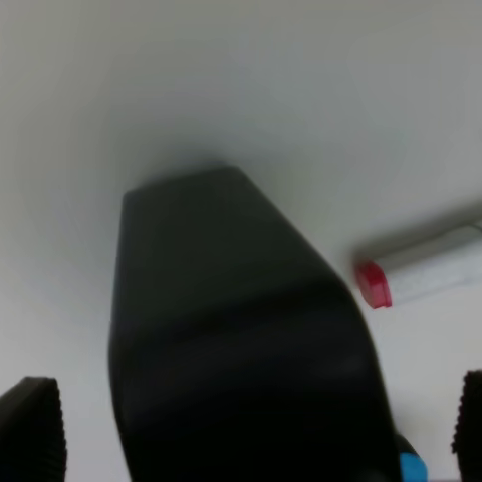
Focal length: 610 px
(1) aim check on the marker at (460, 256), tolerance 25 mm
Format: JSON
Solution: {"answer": false}
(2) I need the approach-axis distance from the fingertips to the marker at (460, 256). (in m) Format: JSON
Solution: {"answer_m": 0.058}
